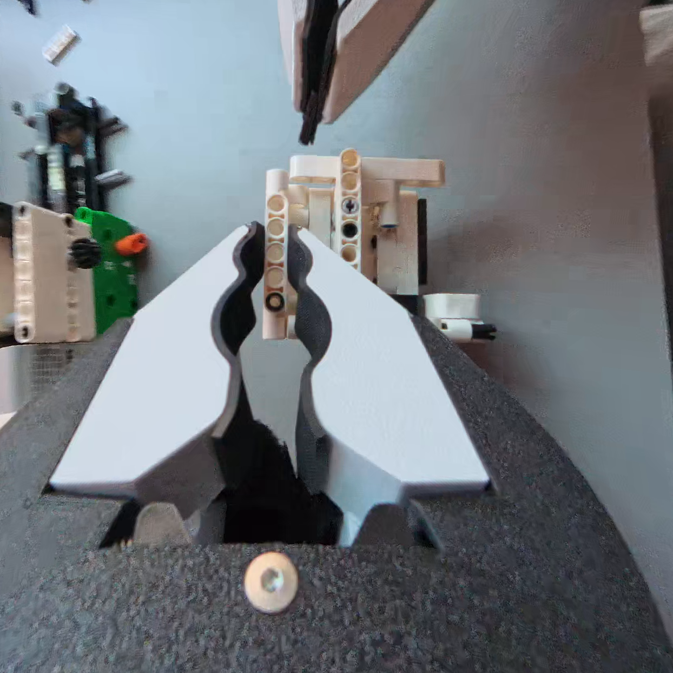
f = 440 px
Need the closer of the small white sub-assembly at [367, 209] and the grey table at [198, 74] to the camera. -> small white sub-assembly
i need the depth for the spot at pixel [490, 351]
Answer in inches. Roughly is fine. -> 7
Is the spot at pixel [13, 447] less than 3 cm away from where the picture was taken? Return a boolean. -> false
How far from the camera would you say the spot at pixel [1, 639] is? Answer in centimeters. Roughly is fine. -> 5
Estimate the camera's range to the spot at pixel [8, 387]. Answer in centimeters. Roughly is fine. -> 15
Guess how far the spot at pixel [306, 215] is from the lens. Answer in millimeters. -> 147
